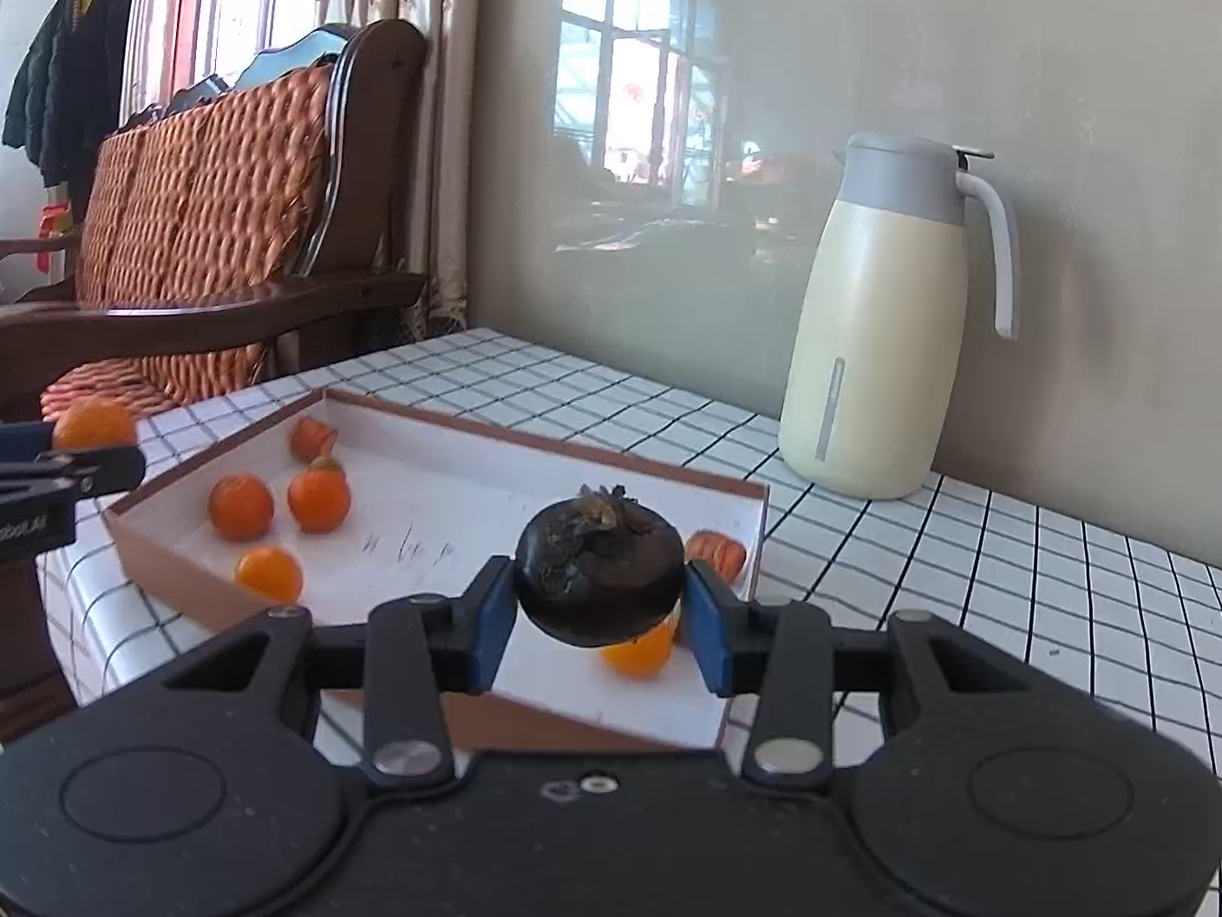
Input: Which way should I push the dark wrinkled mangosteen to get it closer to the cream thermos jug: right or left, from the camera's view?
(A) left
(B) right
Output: B
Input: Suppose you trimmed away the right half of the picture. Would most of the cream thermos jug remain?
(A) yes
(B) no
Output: B
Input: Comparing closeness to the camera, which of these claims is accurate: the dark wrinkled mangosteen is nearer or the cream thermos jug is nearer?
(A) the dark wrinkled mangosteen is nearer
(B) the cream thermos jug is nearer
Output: A
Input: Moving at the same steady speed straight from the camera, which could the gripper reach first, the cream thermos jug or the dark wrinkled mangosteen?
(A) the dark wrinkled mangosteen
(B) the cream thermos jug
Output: A
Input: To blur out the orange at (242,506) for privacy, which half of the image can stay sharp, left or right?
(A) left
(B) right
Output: B
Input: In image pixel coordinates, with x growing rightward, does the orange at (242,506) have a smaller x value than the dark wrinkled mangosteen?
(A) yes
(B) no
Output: A
